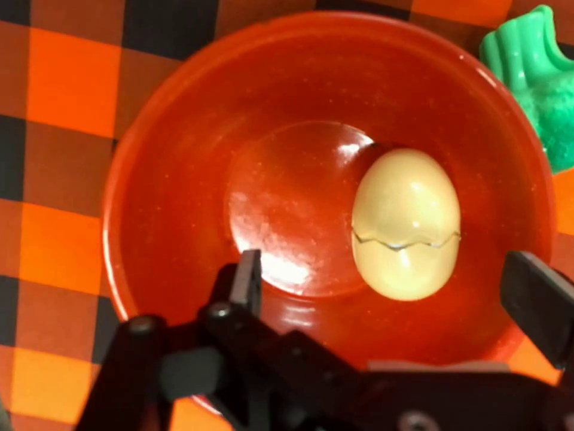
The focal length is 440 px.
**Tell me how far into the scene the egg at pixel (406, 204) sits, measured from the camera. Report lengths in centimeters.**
16.8

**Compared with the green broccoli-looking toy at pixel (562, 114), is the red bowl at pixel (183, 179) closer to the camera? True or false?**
False

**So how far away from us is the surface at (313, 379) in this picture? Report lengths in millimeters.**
85

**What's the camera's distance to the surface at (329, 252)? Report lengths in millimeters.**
218

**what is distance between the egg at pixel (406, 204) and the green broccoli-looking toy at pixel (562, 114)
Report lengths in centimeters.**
6.1

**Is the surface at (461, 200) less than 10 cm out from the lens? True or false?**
False

